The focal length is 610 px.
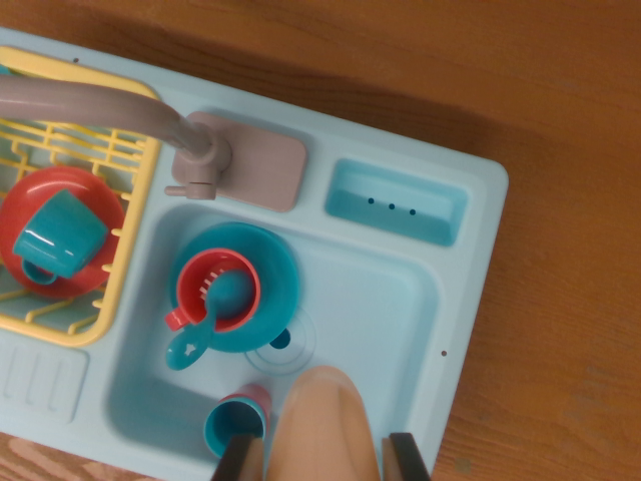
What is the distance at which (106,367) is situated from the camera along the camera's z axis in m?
0.425

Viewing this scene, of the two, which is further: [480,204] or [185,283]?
[185,283]

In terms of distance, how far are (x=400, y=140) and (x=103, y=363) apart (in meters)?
0.254

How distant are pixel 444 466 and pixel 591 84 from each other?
336mm

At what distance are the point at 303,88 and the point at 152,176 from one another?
0.162m

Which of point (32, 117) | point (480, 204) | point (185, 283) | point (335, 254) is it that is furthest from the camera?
point (335, 254)

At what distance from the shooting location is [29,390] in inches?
16.78

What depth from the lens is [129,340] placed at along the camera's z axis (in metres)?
0.433

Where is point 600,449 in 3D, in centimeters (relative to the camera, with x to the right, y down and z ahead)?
(22.7, 16.7, 50.8)

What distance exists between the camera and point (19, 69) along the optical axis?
1.360 ft

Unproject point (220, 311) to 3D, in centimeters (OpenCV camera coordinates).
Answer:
(-7.5, 4.6, 44.1)

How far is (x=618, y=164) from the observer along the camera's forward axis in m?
0.502

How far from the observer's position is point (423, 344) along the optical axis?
1.403ft

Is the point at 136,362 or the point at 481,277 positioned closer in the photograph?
the point at 481,277

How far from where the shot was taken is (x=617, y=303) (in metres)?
0.504

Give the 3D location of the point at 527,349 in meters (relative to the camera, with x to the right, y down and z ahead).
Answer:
(0.168, 0.085, 0.509)

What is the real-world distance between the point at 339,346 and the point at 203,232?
0.137 metres

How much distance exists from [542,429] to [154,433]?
1.016 ft

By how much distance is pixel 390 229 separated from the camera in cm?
42.5

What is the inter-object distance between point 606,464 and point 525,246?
192 mm

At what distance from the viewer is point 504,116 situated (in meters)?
0.505

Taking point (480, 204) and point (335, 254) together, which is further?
point (335, 254)

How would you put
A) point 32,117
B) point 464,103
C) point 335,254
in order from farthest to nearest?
point 464,103 → point 335,254 → point 32,117
